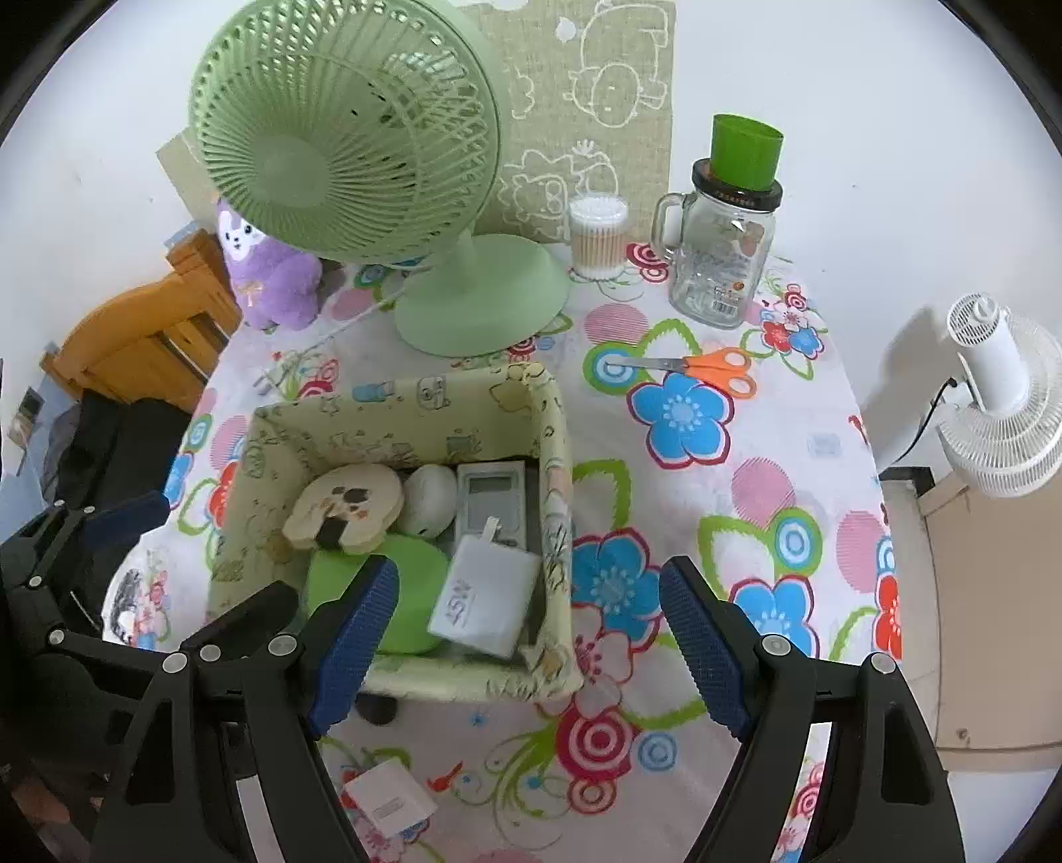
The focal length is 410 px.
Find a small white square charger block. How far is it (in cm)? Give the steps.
Location: (481, 609)
Edge pixels: (449, 571), (529, 600)
Span in the image = sqrt((529 - 449)^2 + (600 - 571)^2) = 85 px
Actual span: about 4.3 cm
Depth = focal length * actual span / span in the image = 410 * 4.3 / 85 = 20.7 cm
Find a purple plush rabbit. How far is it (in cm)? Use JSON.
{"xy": [274, 277], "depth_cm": 34.5}
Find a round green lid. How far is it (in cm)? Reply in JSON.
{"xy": [747, 148], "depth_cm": 18.4}
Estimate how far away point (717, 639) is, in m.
0.075
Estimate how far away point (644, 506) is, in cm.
26.3
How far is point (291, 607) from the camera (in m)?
0.121
